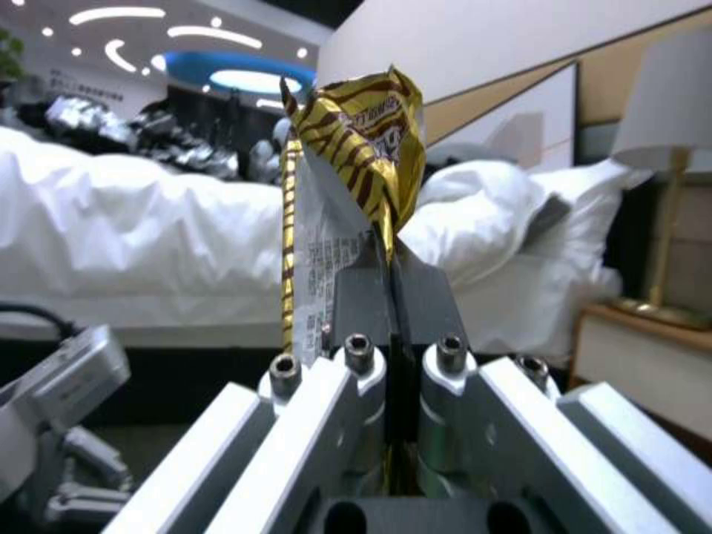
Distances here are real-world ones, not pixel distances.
Measured point to point, pixel [231, 327] and pixel [641, 24] are 144.5 centimetres apart.
Between pixel [673, 120] and pixel [147, 409], the one lying at greater depth is pixel [673, 120].
Seen from the camera, of pixel [570, 227] and pixel [231, 327] the further one is pixel [570, 227].
Compared with pixel [701, 228], pixel [641, 24] is farther from the lens by 15.9 centimetres.
